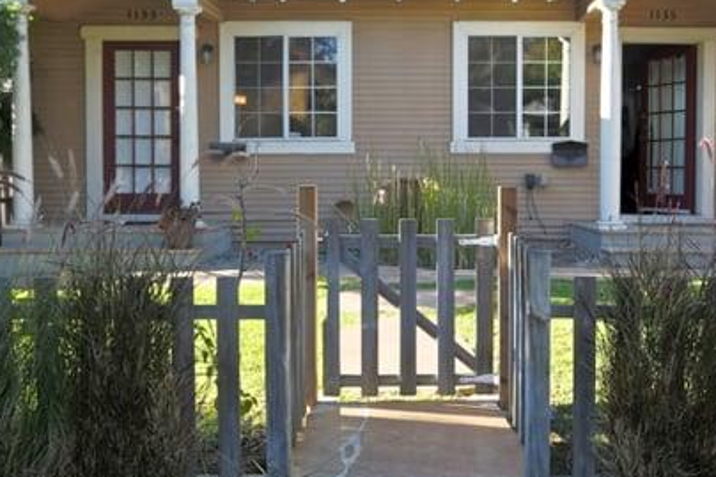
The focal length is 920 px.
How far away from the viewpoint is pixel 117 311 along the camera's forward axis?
9.77 ft

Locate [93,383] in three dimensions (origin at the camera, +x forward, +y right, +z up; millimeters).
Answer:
(3002, -840, -461)

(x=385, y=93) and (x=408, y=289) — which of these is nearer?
(x=408, y=289)

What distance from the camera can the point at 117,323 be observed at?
9.78 feet

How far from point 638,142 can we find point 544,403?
11540 millimetres

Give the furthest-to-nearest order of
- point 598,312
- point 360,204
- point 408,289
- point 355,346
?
point 360,204 > point 355,346 > point 408,289 > point 598,312

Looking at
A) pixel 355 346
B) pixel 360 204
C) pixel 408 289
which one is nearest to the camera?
pixel 408 289

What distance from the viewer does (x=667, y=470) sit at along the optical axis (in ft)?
9.89

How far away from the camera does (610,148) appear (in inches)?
422

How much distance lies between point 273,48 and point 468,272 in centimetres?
429

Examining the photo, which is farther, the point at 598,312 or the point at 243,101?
the point at 243,101

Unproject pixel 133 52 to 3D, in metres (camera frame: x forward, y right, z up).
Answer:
(12.43, -2.99, 2.49)

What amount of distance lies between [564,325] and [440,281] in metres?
2.27

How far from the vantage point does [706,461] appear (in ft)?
9.88

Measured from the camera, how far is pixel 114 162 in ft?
41.2

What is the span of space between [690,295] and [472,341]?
11.0ft

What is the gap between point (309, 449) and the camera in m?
3.77

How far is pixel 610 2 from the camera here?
1034 cm

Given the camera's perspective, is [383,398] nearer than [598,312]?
No

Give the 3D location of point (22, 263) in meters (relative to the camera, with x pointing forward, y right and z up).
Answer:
(3.27, -1.16, -0.08)

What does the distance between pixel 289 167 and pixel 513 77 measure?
3.16 m

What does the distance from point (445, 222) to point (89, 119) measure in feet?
29.2

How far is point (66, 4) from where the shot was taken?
11.7 meters
